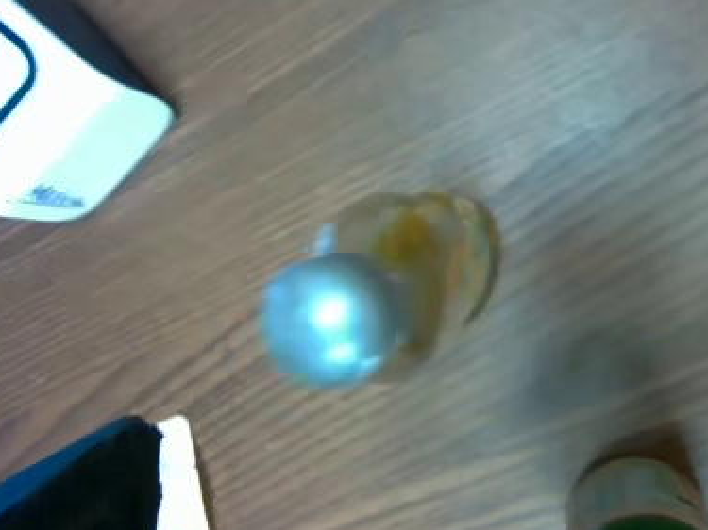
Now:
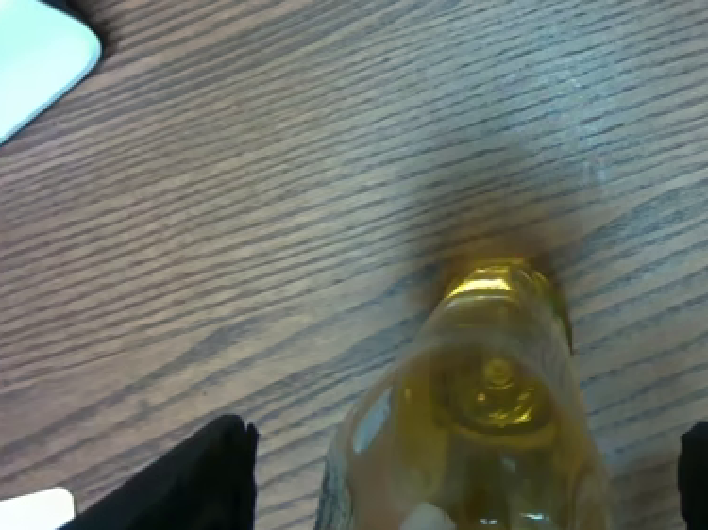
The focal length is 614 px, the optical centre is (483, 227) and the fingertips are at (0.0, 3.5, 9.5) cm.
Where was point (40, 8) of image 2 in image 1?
[136, 96]
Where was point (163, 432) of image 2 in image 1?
[241, 367]
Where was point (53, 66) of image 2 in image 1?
[146, 130]
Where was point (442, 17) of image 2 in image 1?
[387, 59]
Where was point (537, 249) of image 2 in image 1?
[473, 201]
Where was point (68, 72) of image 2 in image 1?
[154, 134]
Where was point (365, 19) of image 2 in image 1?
[338, 68]
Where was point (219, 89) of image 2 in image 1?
[251, 128]
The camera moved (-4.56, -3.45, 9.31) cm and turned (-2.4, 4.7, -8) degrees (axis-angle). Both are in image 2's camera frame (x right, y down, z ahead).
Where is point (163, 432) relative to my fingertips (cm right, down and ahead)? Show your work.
In image 1: (241, 367)
Lens distortion: small
Without the rotation = (241, 367) rotated by (2.4, -4.7, 8) degrees = (167, 305)
Parallax in y = 305 - 432 = -127 px
Pixels from centre = 305 - 227 = 78 px
Depth = (focal length * move down - pixels from centre * move ahead) / parallax = (614 * (-3.45) - 78 * 9.31) / (-127) = (-2118.3 - 726.18) / (-127) = -2844.48 / (-127) = 22.4 cm
Right of the camera ~ -11.8 cm
Down from the camera ~ 7.6 cm
From the fingertips = (right, down, depth) - fingertips = (-11.8, 7.6, 22.4) - (0.0, 3.5, 9.5) = (-11.8, 4.1, 12.9) cm
Would closing now pinch that exact spot? no
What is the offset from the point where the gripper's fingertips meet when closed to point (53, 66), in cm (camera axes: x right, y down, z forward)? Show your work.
In image 1: (146, 130)
Lens distortion: small
Without the rotation = (146, 130) rotated by (2.4, -4.7, 8) degrees = (94, 45)
Parallax in x = 94 - 53 = 41 px
Pixels from centre = 94 - 483 = -389 px
Depth = (focal length * move right - pixels from centre * move ahead) / parallax = (614 * (-4.56) - (-389) * 9.31) / 41 = (-2799.84 - (-3621.59)) / 41 = 821.75 / 41 = 20.0 cm
Right of the camera ~ -14.2 cm
Down from the camera ~ -5.3 cm
From the fingertips = (right, down, depth) - fingertips = (-14.2, -5.3, 20.0) - (0.0, 3.5, 9.5) = (-14.2, -8.8, 10.5) cm
Would closing now pinch that exact spot? no
